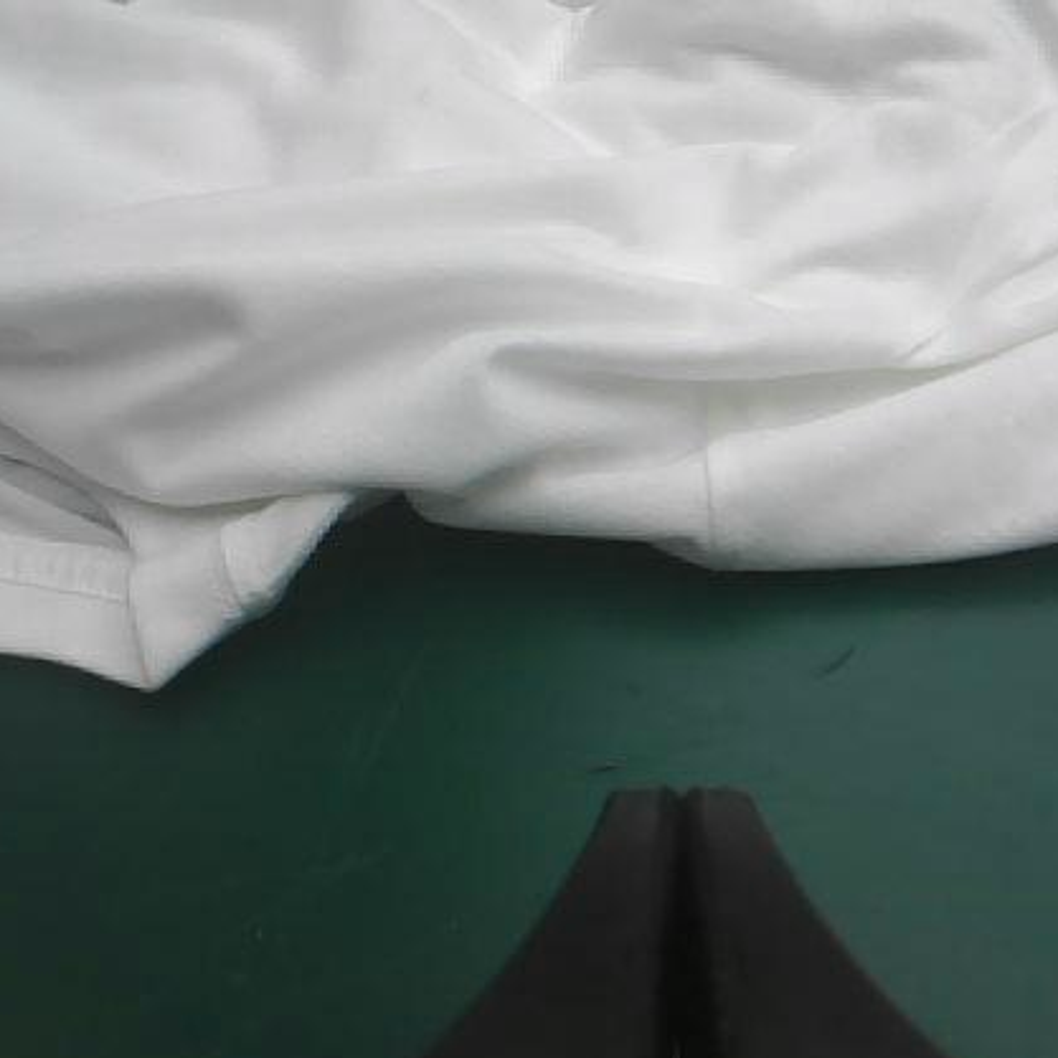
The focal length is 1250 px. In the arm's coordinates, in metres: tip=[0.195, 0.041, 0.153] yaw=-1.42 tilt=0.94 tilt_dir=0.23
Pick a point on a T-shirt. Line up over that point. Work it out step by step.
T-shirt: at (615, 282)
Going straight down, the gripper lands at: (720, 1054)
Gap right in the picture ≈ -0.016 m
Gap up in the picture ≈ 0.122 m
Picture right, in the arm's axes = (cos(yaw), sin(yaw)) = (cos(-1.42), sin(-1.42)) = (0.150, -0.989)
Picture up, in the arm's axes = (-sin(yaw), cos(yaw)) = (0.989, 0.150)
Move = gap right * picture right + gap up * picture up = -0.016 * (0.150, -0.989) + 0.122 * (0.989, 0.150) = (0.118, 0.034) m
Target = tip + move = (0.195, 0.041) + (0.118, 0.034) = (0.313, 0.075) m
Length of the move = sqrt(0.118^2 + 0.034^2) = 0.123 m
Already lined up (within 0.02 m)? 0.123 >= 0.02, so no
